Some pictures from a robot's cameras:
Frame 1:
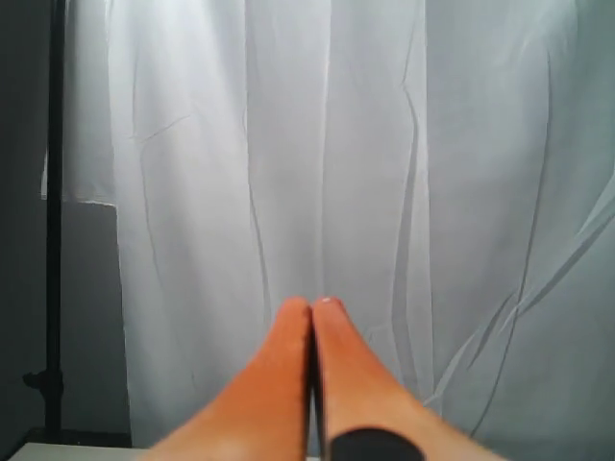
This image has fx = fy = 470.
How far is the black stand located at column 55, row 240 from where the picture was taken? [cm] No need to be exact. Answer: 68
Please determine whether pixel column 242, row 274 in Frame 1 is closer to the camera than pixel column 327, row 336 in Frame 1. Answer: no
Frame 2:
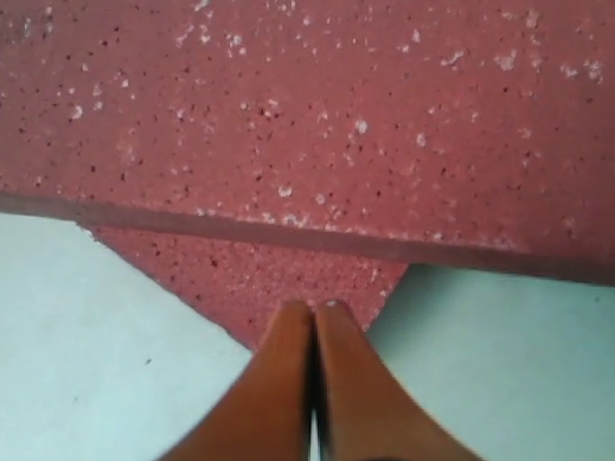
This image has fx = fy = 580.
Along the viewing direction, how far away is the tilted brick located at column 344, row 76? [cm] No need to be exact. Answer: 18
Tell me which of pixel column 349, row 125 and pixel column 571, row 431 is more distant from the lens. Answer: pixel column 571, row 431
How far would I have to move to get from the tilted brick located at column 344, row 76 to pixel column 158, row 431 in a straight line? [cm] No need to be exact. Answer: 18
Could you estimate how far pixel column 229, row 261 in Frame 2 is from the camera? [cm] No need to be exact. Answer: 23
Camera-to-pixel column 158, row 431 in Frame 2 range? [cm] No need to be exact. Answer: 27
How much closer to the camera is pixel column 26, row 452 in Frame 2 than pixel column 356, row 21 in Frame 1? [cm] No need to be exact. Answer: 34
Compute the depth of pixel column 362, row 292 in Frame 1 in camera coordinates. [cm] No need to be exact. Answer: 65
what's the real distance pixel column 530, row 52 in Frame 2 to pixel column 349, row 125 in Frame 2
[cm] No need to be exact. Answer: 6
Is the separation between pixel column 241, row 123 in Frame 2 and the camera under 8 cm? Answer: no
